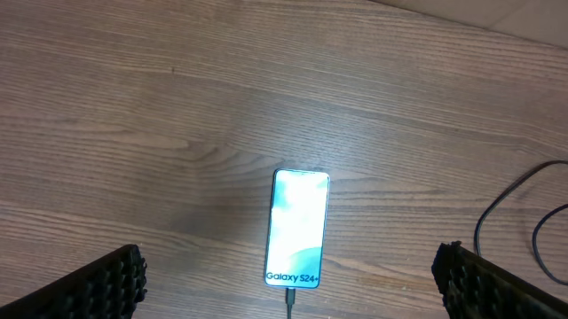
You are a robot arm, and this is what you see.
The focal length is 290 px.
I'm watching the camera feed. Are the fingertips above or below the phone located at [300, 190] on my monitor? In the image, the fingertips are below the phone located at [300, 190].
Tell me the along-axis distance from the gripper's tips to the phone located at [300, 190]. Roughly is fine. 26 cm or so.
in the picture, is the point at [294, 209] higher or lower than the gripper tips In the picture, the point at [294, 209] appears higher than the gripper tips.
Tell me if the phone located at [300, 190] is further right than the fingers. yes
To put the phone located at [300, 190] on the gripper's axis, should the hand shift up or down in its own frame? Go down.
